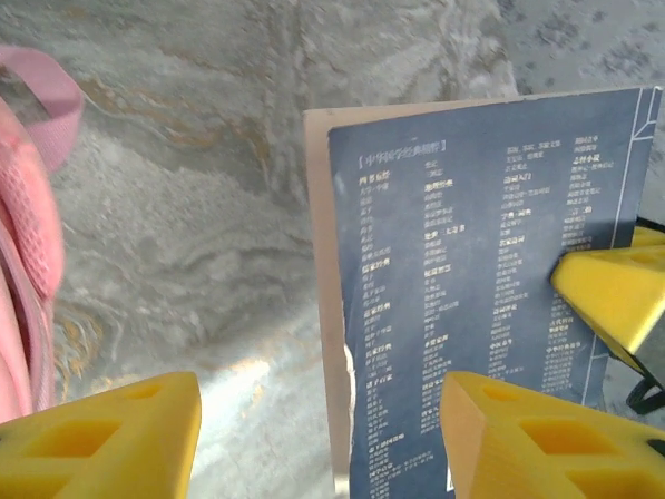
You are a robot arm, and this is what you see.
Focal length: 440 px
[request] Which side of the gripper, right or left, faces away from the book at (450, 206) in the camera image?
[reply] left
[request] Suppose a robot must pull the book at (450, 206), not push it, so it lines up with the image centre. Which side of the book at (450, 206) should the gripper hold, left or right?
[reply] left
